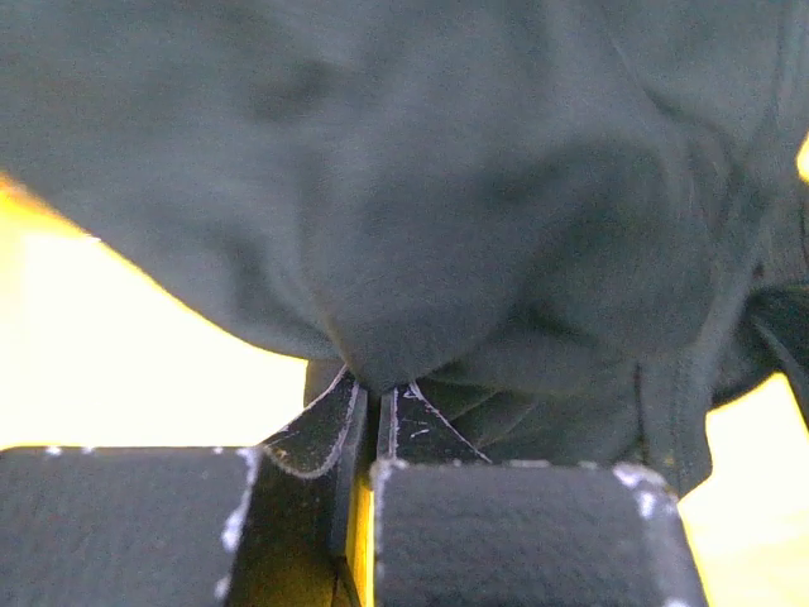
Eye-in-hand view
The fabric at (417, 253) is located 3.5 cm from the end effector's fingertips.
